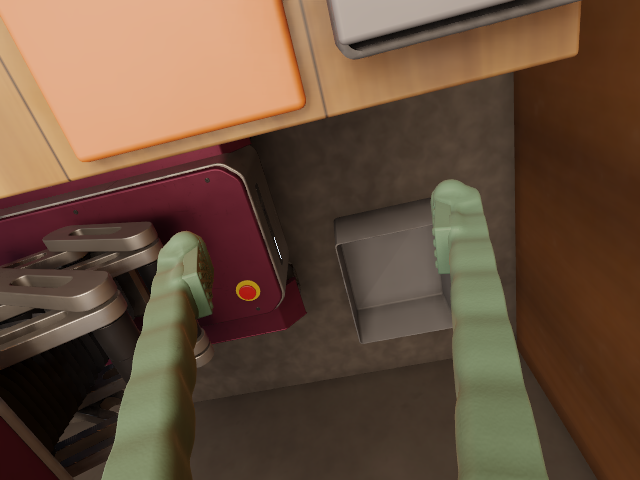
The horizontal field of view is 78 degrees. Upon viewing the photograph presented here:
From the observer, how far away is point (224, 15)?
0.15m

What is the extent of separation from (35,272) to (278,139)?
54.7cm

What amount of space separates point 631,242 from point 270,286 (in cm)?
59.2

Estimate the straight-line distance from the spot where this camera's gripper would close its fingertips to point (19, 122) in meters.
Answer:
0.15

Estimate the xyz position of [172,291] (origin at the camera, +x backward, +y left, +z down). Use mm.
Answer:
(-133, 49, 17)

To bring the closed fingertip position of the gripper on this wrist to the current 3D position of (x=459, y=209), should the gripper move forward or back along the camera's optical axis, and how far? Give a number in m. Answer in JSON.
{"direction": "back", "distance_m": 0.029}

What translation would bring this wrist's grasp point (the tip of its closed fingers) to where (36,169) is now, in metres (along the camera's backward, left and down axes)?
(-0.019, 0.137, -0.030)

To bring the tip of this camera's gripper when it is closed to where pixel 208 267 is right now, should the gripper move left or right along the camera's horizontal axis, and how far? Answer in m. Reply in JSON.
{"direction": "left", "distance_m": 0.047}

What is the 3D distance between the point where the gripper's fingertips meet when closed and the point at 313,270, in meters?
0.90

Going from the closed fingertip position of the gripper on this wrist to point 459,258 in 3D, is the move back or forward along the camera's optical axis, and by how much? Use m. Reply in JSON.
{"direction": "back", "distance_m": 0.060}

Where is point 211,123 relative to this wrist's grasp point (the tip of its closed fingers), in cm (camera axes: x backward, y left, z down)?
(0.0, 4.7, -4.7)

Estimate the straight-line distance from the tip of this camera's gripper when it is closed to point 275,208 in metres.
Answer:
0.77

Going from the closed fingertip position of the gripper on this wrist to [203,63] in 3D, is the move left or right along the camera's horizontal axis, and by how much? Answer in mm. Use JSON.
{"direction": "left", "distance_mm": 47}

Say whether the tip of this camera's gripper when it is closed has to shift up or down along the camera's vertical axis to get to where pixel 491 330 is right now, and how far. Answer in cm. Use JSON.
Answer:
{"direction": "down", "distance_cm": 2.3}

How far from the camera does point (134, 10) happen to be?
6.04 inches

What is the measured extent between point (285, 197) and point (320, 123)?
197 mm

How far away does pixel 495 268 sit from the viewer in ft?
0.35

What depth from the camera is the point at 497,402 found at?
67 millimetres

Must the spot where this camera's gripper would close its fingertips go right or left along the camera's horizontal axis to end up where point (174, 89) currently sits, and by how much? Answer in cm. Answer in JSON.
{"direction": "left", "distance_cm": 6.1}

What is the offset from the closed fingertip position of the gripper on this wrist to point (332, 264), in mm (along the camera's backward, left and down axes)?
(-888, -34, 69)
